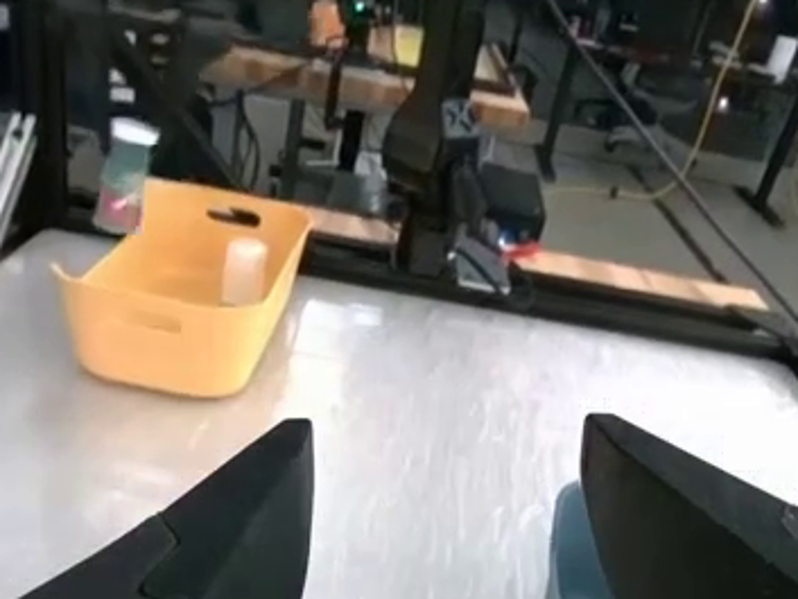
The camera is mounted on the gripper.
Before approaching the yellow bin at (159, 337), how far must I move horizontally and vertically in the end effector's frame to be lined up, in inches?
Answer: left 6.2 in, down 4.3 in
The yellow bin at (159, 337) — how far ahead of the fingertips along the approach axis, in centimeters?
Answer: approx. 33.5 cm
